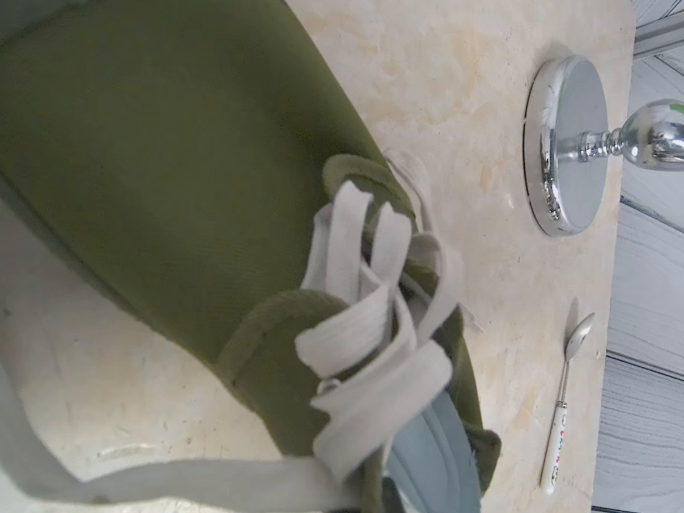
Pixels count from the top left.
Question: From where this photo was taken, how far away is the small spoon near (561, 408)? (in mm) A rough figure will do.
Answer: It's about 393 millimetres away.

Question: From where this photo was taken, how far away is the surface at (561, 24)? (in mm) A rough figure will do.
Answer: It's about 351 millimetres away.

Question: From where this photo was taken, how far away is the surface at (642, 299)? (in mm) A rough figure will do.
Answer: It's about 536 millimetres away.

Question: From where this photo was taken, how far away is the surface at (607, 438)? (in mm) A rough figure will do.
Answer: It's about 549 millimetres away.

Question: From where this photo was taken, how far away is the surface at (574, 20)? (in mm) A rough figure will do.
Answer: It's about 372 millimetres away.

